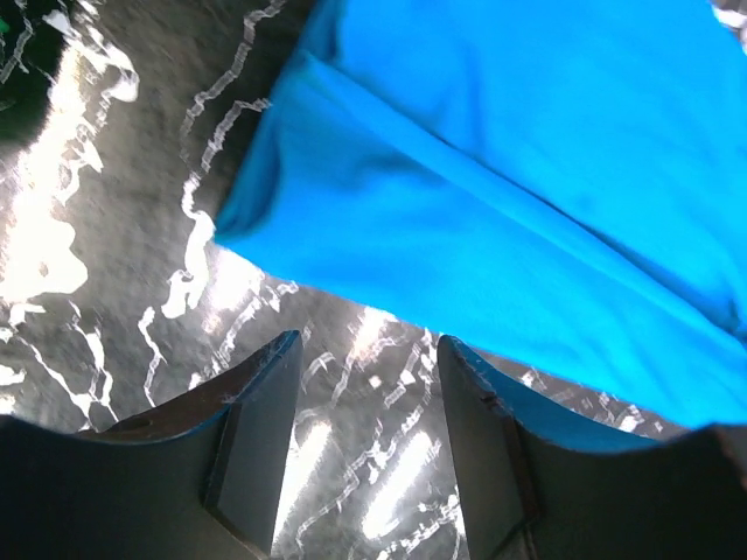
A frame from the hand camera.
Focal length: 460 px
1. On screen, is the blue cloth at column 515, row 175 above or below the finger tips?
The blue cloth at column 515, row 175 appears above the finger tips in the camera image.
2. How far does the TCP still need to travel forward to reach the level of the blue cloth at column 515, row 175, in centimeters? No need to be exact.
About 11 centimeters.
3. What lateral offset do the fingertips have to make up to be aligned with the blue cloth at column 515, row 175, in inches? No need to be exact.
Estimate: 3 inches right.
